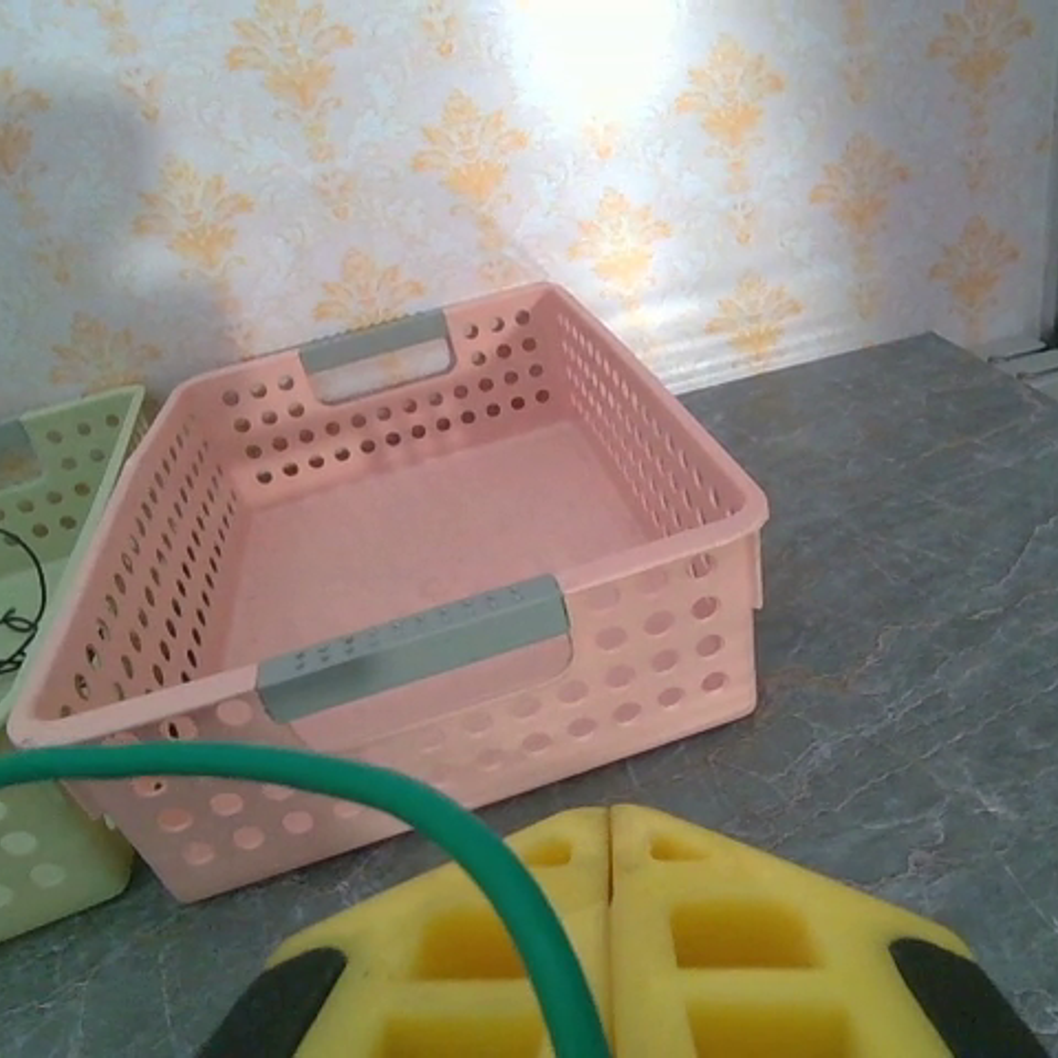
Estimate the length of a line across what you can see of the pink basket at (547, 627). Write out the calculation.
True size ~ 20.8 cm
Edge pixels: (30, 673), (748, 479)
Size in pixels = sqrt((748 - 30)**2 + (673 - 479)**2) = 744 px
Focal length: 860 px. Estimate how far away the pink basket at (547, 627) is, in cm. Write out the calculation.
Distance = focal length * true size / size in pixels = 860 * 20.8 / 744 = 24.0 cm
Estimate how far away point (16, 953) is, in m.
0.259
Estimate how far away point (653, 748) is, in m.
0.284
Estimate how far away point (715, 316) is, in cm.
51.2
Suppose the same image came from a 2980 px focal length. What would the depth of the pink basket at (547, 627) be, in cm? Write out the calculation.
Distance = focal length * true size / size in pixels = 2980 * 20.8 / 744 = 83.3 cm
